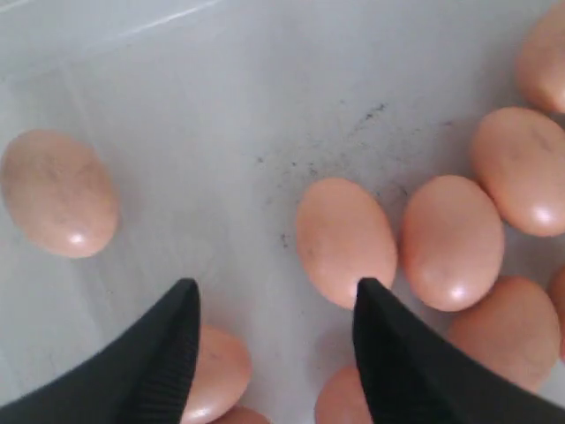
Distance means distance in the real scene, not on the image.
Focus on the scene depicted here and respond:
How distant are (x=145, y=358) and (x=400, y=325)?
0.167 ft

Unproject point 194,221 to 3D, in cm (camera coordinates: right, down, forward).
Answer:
(-4.4, 1.4, 21.9)

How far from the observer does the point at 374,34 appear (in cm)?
21.7

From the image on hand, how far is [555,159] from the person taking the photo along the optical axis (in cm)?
17.7

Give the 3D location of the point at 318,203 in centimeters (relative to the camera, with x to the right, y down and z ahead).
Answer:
(1.6, 0.4, 18.4)

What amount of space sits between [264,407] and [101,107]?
17.2cm

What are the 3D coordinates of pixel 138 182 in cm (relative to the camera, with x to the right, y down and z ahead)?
(-7.2, -0.6, 21.8)

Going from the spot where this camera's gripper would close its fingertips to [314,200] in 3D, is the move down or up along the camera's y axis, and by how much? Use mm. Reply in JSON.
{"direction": "up", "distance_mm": 29}

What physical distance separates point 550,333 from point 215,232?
15.3cm

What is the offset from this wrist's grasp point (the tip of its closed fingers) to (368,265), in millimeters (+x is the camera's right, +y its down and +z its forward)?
(36, -3, 55)

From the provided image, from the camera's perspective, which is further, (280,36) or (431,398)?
(280,36)

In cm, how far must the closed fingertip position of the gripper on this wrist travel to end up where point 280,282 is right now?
10.2

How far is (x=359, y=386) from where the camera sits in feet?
0.630

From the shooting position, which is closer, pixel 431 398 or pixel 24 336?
pixel 431 398

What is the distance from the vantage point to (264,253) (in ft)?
0.722

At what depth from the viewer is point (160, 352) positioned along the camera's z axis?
0.081 m

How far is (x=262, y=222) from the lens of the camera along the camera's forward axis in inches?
8.62

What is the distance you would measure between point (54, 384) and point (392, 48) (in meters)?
0.201

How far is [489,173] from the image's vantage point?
18.7 centimetres

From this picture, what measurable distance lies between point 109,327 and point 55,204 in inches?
3.02

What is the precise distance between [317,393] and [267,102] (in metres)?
0.150

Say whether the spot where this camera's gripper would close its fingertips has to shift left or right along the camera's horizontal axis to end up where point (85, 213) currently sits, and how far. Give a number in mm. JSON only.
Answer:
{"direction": "left", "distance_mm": 82}

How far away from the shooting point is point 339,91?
21.7 cm

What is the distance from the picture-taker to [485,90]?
219 mm
